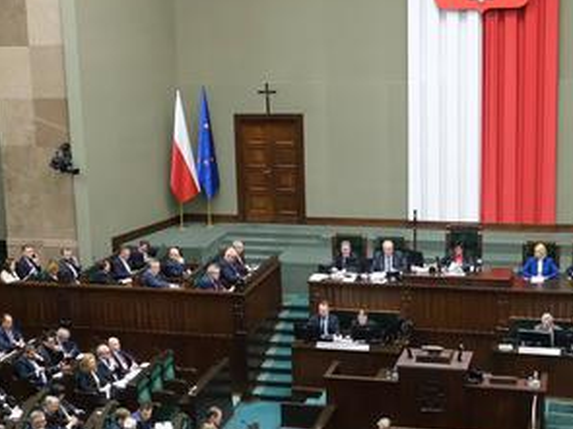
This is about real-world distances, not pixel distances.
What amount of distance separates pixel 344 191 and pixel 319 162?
72 cm

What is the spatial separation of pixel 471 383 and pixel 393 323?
80.0 inches

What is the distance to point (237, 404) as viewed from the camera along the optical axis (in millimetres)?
16337

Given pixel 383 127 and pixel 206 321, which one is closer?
pixel 206 321

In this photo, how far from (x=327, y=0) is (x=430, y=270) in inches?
254

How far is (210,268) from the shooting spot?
56.2 ft

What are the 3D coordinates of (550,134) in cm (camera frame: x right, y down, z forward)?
(468, -141, 2072)

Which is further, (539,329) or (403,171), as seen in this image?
(403,171)

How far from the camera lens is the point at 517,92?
2074cm

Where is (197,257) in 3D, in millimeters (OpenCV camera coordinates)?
(-1579, 757, 20442)

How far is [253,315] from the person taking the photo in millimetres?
16847

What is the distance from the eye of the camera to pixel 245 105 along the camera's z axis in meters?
22.1

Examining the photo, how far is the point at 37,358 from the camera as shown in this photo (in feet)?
50.2

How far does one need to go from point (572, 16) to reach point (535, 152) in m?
2.43

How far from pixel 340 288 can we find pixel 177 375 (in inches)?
105

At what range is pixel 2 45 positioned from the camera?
19.8 meters

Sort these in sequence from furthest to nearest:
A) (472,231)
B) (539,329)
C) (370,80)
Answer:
(370,80) > (472,231) > (539,329)

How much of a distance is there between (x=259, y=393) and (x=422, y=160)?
661 centimetres

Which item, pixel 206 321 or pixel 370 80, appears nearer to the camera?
pixel 206 321

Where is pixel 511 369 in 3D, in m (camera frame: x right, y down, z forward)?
(2.95, 2.04, 15.21)

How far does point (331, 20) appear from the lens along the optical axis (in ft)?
70.0

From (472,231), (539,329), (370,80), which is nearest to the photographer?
(539,329)

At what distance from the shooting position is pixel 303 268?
18.9 m
